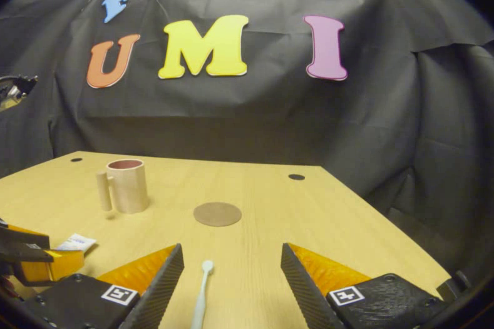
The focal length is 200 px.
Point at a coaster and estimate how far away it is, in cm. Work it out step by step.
Location: (216, 213)
Endpoints: (193, 214), (241, 214)
Apparent size = 241 - 193 = 48 px
True size ≈ 8.9 cm
Distance = focal length × true size / apparent size = 200 × 8.9 / 48 = 37.1 cm
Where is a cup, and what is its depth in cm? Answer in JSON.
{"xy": [122, 180], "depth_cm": 31.2}
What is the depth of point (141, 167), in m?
0.35
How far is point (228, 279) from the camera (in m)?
0.20
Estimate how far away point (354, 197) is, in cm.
42.6
